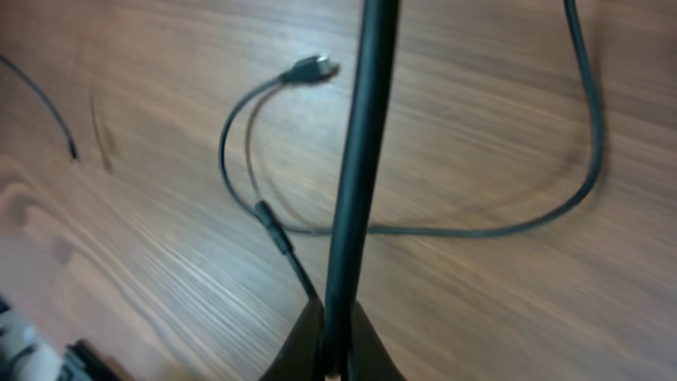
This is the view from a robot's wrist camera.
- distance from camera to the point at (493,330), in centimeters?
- It's roughly 26.5 cm from the lens.
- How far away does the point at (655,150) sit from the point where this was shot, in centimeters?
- I'd estimate 22.1 cm.
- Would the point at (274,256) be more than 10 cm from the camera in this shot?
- yes
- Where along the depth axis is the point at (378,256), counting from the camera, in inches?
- Estimated at 11.9 in.
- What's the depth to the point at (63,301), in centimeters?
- The camera is 50.8 cm from the point at (63,301).
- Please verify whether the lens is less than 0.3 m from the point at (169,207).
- no
